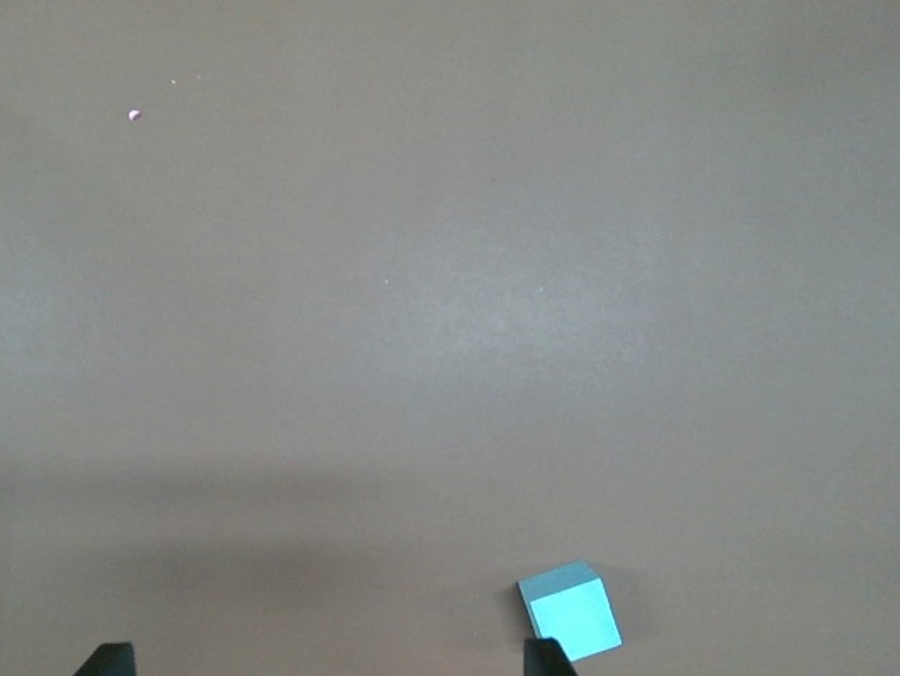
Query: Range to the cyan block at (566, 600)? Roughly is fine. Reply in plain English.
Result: Looking through the camera, the cyan block at (566, 600) is about 21 in away.
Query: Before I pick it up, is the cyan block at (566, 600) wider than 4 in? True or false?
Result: false
